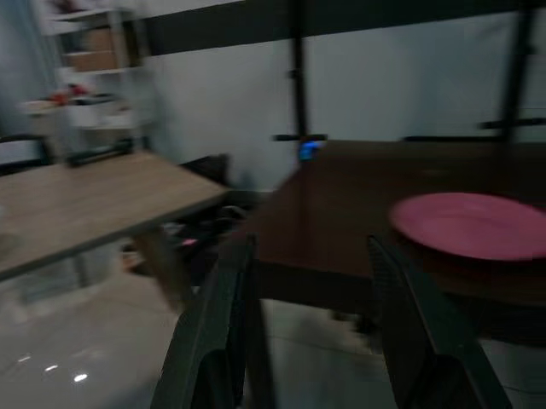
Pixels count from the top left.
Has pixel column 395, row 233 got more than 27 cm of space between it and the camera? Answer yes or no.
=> yes
